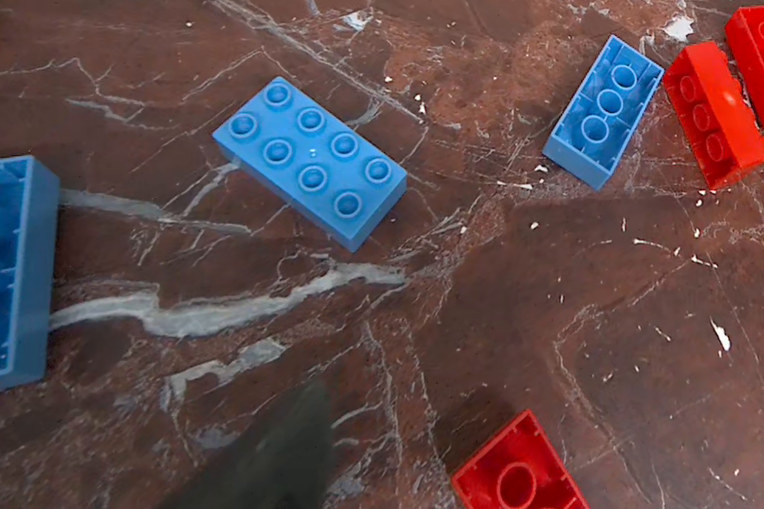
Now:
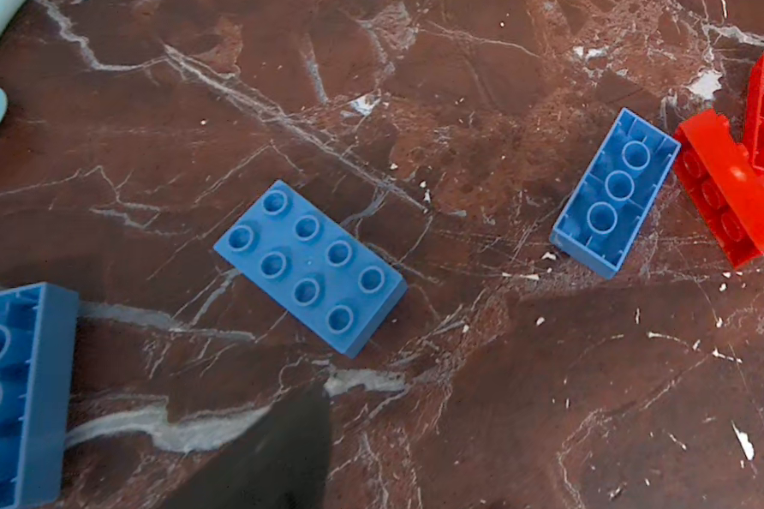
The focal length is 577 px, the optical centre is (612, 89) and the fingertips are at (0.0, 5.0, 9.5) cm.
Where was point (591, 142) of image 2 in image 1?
[577, 70]
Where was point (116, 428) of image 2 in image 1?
[103, 312]
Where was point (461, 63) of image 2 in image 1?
out of view
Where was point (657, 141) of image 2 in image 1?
[642, 67]
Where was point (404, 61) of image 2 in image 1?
out of view
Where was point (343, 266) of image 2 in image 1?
[349, 158]
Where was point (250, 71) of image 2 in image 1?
out of view
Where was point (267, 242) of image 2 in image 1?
[270, 131]
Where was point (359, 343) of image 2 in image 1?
[362, 234]
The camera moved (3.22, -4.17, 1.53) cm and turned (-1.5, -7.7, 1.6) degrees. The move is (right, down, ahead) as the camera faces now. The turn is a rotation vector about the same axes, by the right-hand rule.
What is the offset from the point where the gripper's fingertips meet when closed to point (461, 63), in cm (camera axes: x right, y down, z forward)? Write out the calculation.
Same point in image 1: out of view, so can't triangulate
Depth ≈ 28.9 cm
Right of the camera = (x - centre x) * depth / focal length = (461 - 612) * 28.9 / 577 = -7.6 cm
Down from the camera = (y - centre y) * depth / focal length = (63 - 89) * 28.9 / 577 = -1.3 cm
Offset = (right, down, depth) - fingertips = (-7.6, -1.3, 28.9) - (0.0, 5.0, 9.5) = (-7.6, -6.3, 19.4) cm
Between the fingers? no
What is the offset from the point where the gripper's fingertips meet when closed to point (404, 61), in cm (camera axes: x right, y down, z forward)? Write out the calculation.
Same point in image 1: out of view, so can't triangulate
Depth ≈ 28.3 cm
Right of the camera = (x - centre x) * depth / focal length = (404 - 612) * 28.3 / 577 = -10.2 cm
Down from the camera = (y - centre y) * depth / focal length = (61 - 89) * 28.3 / 577 = -1.4 cm
Offset = (right, down, depth) - fingertips = (-10.2, -1.4, 28.3) - (0.0, 5.0, 9.5) = (-10.2, -6.4, 18.8) cm
Between the fingers? no
